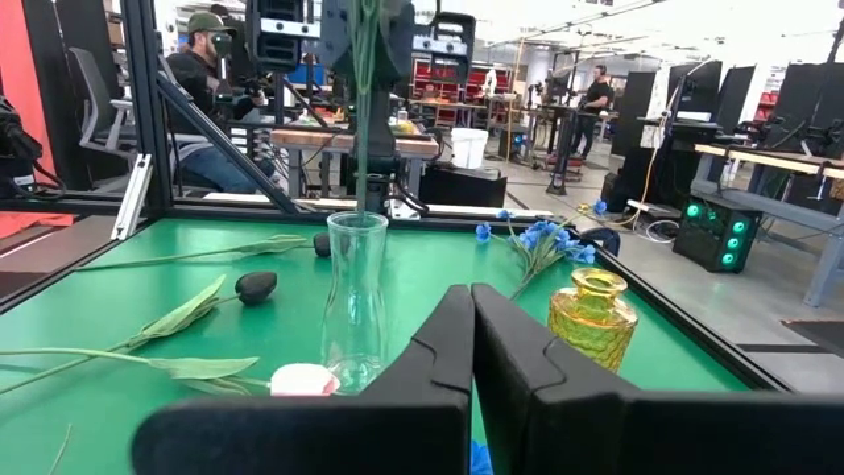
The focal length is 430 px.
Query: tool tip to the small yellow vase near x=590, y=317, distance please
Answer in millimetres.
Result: 279 millimeters
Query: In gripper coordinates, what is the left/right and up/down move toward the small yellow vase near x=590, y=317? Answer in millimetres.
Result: right by 129 millimeters, down by 132 millimeters
